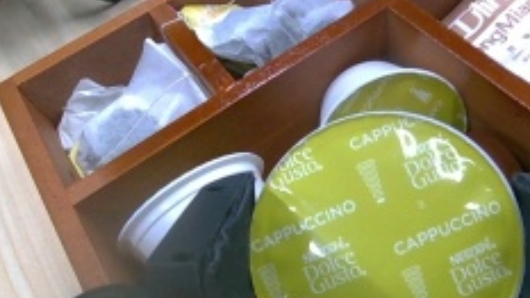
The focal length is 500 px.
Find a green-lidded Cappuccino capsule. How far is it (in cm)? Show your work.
Position in the image: (383, 249)
Edge pixels: (251, 250), (522, 250)
Size in the image = 522 - 251 = 271 px
Actual size ~ 4.8 cm
Distance from the camera = focal length * actual size / size in the image = 500 * 4.8 / 271 = 8.9 cm
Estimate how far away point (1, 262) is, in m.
0.196
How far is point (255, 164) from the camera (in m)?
0.162
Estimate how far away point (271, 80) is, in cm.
16.1
